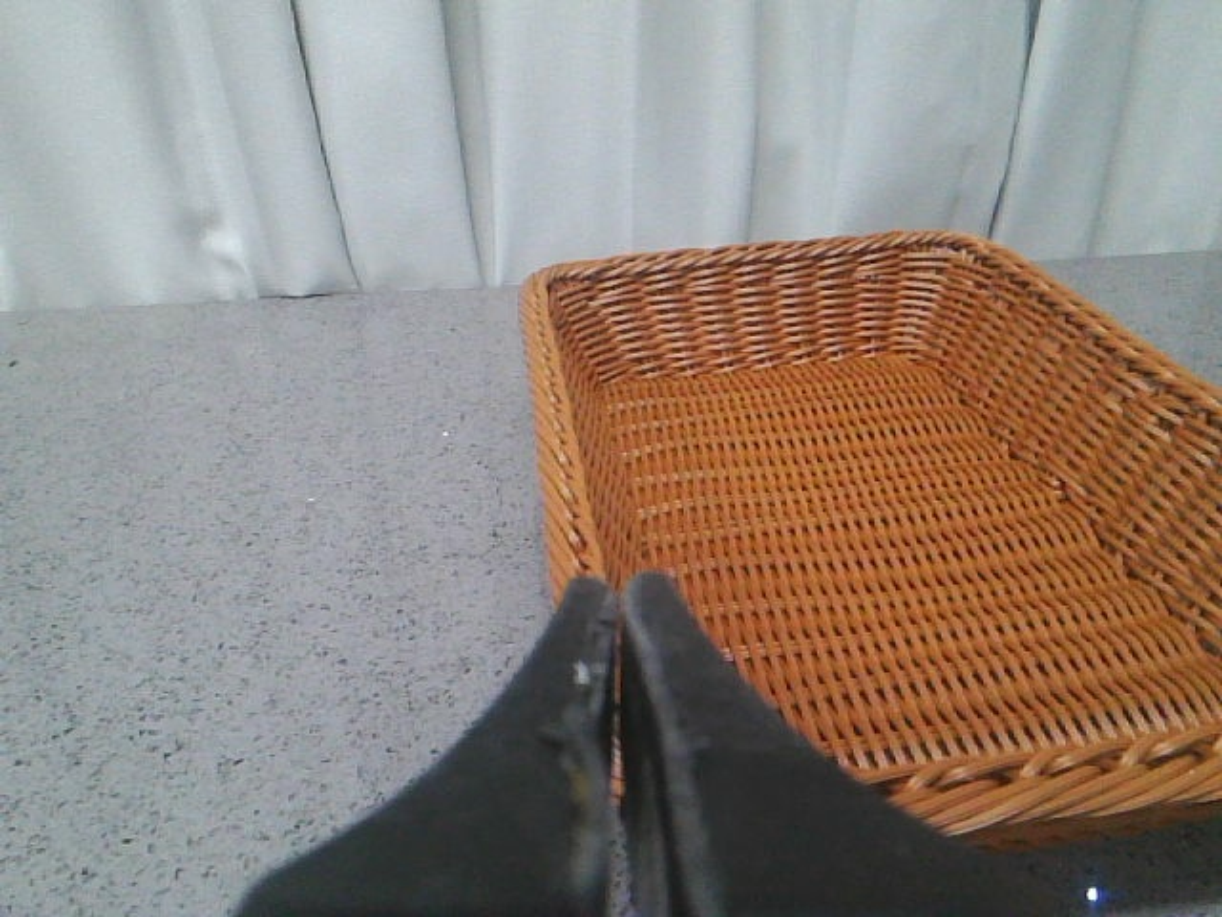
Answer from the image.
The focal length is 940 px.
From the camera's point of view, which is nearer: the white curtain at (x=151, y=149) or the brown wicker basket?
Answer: The brown wicker basket.
